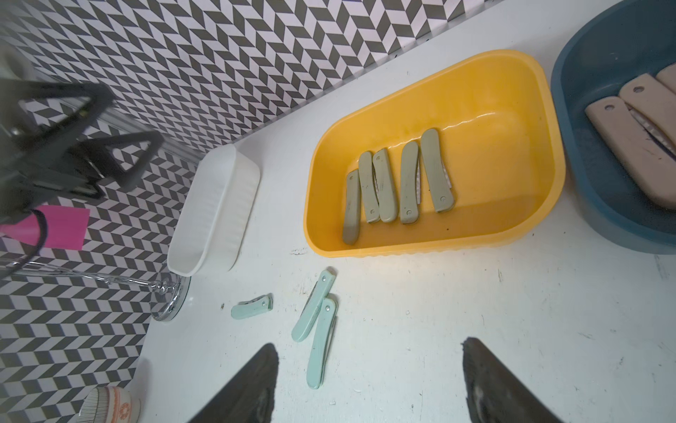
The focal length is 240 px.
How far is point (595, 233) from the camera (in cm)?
18.3
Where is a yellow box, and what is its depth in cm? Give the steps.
Pixel: (487, 104)
Opposite edges: (311, 164), (561, 142)
Size in pixels = sqrt((561 - 311)**2 + (164 - 142)**2) = 251 px
Actual size ~ 24.8 cm
Depth = focal length * actual size / size in pixels = 240 * 24.8 / 251 = 23.7 cm
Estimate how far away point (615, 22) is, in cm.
16.5
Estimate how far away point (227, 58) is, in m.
0.45
